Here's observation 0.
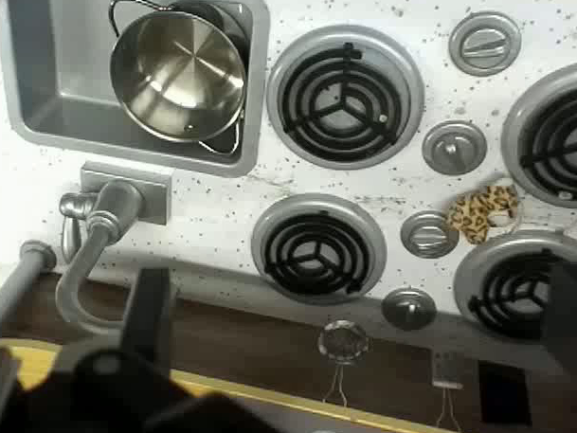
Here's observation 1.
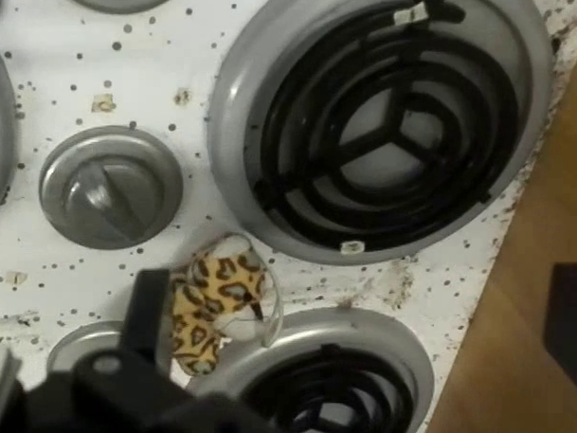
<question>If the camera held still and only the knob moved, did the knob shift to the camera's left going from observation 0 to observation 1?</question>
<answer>yes</answer>
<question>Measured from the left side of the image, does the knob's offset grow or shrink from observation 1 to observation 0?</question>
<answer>grow</answer>
